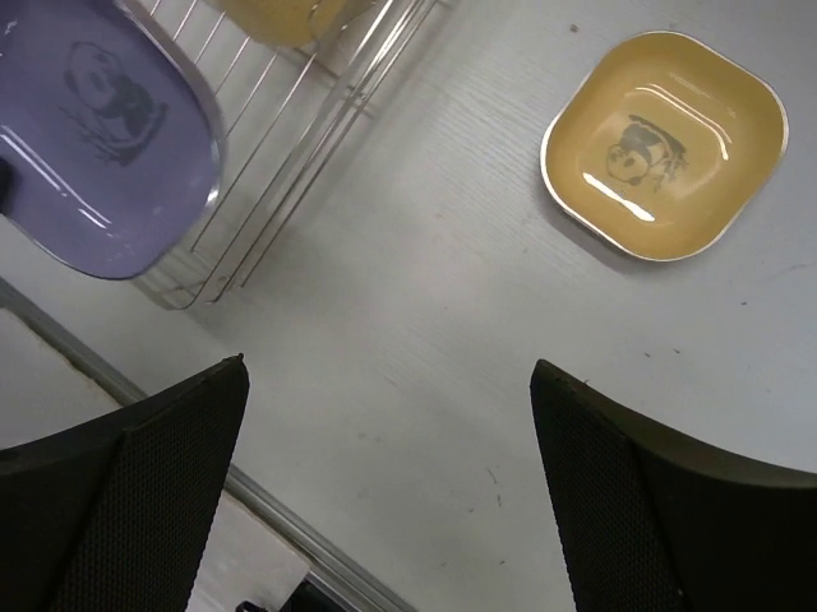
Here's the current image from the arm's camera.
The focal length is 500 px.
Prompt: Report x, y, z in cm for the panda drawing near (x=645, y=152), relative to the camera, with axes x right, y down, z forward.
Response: [18.3, -12.5, 38.5]

